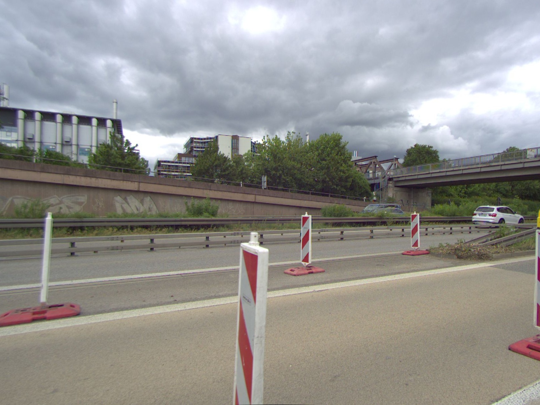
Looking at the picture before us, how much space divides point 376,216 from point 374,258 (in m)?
13.5

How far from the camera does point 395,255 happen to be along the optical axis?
9.71m

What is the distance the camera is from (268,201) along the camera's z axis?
105 feet

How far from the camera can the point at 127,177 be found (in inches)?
1002

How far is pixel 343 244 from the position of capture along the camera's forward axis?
12305mm

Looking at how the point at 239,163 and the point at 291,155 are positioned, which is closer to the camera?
the point at 239,163

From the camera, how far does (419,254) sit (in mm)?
10049

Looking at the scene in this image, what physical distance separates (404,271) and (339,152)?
49.6 metres

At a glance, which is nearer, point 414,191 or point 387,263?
point 387,263

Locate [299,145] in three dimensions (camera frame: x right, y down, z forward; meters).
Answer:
(4.93, -9.07, 54.76)

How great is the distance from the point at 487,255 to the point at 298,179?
4405 centimetres

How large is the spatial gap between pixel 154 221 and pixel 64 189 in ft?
42.4

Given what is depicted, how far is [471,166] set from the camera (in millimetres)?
43134

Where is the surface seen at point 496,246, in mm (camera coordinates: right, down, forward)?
(6889, 1289, 9952)

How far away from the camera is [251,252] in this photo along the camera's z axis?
10.0m

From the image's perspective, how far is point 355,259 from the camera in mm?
8891

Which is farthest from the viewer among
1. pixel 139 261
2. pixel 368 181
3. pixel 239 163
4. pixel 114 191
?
pixel 368 181

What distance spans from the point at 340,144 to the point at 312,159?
724 cm

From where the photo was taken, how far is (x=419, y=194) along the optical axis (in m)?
59.7

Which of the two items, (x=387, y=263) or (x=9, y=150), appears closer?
(x=387, y=263)

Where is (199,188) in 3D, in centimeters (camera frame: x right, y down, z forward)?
(-598, -111, 2823)

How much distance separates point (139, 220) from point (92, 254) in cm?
564

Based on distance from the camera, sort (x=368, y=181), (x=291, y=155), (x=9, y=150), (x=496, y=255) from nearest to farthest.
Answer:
(x=496, y=255) < (x=9, y=150) < (x=291, y=155) < (x=368, y=181)
